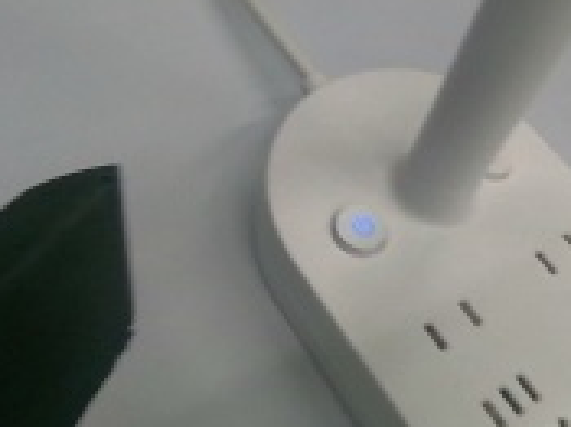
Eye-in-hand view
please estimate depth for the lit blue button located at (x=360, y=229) In camera coordinates, the lit blue button located at (x=360, y=229) has a depth of 19.8 cm.
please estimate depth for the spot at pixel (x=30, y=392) In camera coordinates, the spot at pixel (x=30, y=392) has a depth of 7.5 cm.
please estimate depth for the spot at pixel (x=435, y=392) In camera coordinates, the spot at pixel (x=435, y=392) has a depth of 18.0 cm.
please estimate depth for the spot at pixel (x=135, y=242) In camera coordinates, the spot at pixel (x=135, y=242) has a depth of 22.4 cm.
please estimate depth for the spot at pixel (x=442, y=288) In camera coordinates, the spot at pixel (x=442, y=288) has a depth of 19.4 cm.
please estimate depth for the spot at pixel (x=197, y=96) In camera coordinates, the spot at pixel (x=197, y=96) has a depth of 25.6 cm.
